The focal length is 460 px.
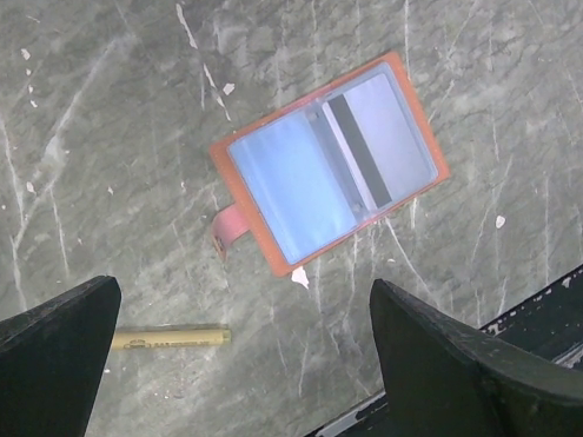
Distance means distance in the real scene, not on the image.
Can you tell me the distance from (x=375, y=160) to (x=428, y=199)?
0.198 ft

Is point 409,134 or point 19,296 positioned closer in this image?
point 19,296

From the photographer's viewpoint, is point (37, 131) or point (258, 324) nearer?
point (37, 131)

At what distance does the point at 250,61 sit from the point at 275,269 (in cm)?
14.6

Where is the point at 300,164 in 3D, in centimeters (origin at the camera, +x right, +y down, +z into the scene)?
(0.6, -3.8, 32.6)

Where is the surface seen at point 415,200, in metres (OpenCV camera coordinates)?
(0.096, -0.014, 0.366)

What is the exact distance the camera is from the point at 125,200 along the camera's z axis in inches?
11.79

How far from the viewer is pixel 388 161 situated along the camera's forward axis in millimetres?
344

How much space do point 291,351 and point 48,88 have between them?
0.243m

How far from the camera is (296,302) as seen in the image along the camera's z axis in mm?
339

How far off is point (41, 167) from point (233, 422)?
0.720 feet

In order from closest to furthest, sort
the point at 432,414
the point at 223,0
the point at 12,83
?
1. the point at 432,414
2. the point at 12,83
3. the point at 223,0

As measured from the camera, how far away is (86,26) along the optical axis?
0.947 feet

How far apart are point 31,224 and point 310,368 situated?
21.9 centimetres

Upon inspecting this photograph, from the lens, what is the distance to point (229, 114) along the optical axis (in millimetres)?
319

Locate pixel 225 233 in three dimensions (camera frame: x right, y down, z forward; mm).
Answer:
(-46, 11, 320)

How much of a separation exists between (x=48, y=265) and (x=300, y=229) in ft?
0.556

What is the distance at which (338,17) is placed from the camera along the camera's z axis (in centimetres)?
34.0

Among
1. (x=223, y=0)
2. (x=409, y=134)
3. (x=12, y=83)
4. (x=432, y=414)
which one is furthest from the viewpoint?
(x=409, y=134)

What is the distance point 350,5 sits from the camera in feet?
1.125

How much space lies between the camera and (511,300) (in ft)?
1.301

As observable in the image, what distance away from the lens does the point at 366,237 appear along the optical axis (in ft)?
1.162

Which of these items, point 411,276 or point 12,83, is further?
point 411,276
